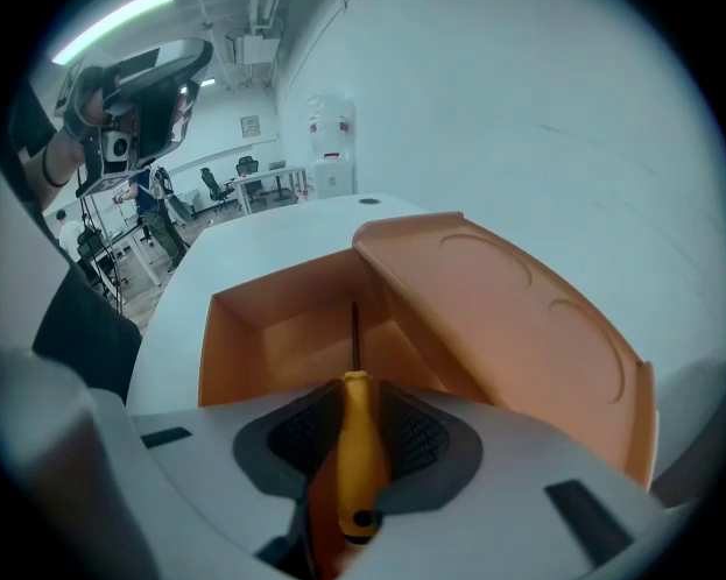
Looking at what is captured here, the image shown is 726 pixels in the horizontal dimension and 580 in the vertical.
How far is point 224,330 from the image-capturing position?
116 mm

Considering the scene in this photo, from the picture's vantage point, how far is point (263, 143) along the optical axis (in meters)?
3.169

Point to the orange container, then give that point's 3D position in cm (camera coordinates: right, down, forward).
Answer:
(265, 338), at (-9.5, 4.7, 15.4)

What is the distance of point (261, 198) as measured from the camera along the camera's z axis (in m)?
3.689

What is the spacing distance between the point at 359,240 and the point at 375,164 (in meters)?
1.046

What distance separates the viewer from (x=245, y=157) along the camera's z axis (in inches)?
113.80

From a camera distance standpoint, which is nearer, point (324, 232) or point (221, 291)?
point (221, 291)

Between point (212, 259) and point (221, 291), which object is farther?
point (212, 259)

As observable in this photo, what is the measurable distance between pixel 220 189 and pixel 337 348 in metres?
5.463

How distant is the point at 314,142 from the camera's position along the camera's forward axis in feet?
3.271

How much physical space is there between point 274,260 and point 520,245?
0.661 metres

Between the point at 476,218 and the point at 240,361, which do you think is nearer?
the point at 240,361

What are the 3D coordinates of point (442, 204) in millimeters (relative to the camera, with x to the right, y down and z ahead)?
(325, -353, 649)

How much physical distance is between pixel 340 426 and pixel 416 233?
0.166 meters

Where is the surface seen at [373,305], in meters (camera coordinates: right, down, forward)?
(0.011, 0.017, 0.185)

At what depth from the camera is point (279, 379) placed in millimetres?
129

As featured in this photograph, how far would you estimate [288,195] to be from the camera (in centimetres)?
386.6

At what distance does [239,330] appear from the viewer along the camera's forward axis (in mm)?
142
